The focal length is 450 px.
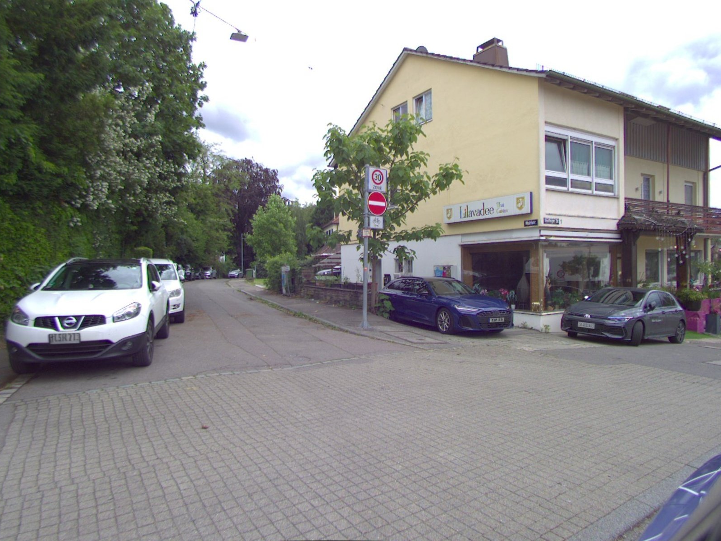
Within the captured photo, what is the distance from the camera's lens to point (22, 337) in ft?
17.9

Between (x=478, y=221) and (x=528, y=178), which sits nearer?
(x=528, y=178)

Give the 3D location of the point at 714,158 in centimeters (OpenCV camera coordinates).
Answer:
(1683, -513, 2230)

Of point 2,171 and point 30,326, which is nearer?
point 30,326

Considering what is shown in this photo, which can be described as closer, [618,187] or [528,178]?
[528,178]

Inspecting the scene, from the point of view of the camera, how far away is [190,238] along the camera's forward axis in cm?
4407

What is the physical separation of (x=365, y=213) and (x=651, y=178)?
15.1 meters

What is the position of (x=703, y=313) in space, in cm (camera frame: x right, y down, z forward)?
(1222, 148, 1677)

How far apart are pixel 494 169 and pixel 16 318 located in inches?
511

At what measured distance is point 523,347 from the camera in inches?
379

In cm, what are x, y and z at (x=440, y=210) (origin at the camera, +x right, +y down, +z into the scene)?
(289, -210, 1659)

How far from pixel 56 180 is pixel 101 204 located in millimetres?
2888

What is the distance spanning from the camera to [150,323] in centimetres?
655

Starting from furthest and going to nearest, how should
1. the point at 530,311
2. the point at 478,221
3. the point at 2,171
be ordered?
the point at 478,221 → the point at 530,311 → the point at 2,171

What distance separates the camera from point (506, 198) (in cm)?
1390

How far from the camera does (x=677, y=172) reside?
20.7m

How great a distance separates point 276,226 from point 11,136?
37.2 m

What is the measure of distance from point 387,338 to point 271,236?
37.5m

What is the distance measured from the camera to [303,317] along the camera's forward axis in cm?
1324

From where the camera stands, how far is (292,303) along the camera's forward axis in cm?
1696

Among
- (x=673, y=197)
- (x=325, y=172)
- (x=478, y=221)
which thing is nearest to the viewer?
(x=325, y=172)

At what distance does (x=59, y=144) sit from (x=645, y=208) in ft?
57.9

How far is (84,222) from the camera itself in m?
10.9
